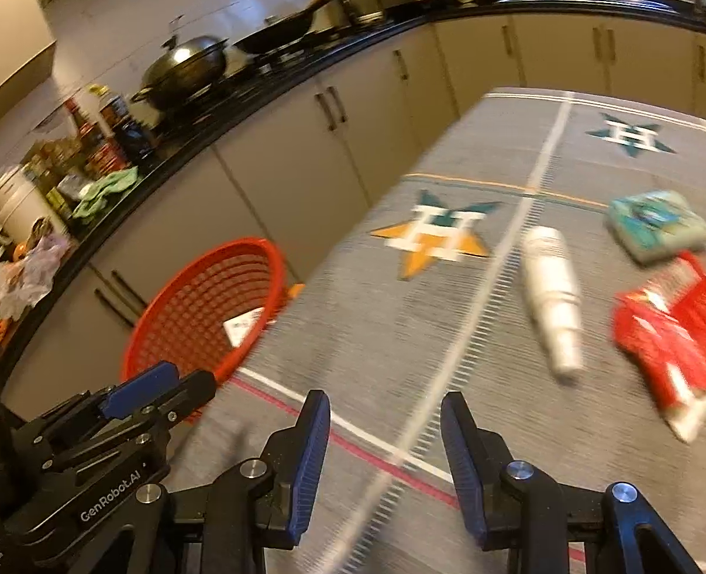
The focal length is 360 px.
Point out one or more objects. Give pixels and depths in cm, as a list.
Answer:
- red packet (677,336): 13.5 cm
- grey patterned table cloth (390,325): 23.1 cm
- green packet (656,225): 17.7 cm

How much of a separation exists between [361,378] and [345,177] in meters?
1.001

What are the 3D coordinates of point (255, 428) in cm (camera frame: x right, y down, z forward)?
(-6.4, 8.9, 21.1)

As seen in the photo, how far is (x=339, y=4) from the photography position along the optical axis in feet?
4.380

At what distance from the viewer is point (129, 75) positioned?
0.918 meters

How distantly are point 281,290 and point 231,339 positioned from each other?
5.67 inches

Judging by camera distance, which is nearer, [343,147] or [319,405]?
[319,405]

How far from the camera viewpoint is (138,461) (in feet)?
0.356

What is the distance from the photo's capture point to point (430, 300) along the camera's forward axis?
0.765ft

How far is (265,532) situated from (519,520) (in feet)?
0.172

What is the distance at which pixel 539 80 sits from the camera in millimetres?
1137

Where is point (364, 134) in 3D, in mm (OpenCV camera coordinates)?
(32, -513, 1129)

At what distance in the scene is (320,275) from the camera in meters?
0.285

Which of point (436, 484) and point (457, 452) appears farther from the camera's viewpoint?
point (436, 484)

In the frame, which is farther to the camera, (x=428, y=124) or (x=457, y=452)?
(x=428, y=124)

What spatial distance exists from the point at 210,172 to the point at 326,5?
1.280 m

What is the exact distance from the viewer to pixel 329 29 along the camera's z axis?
4.688ft

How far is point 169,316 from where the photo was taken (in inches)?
15.27
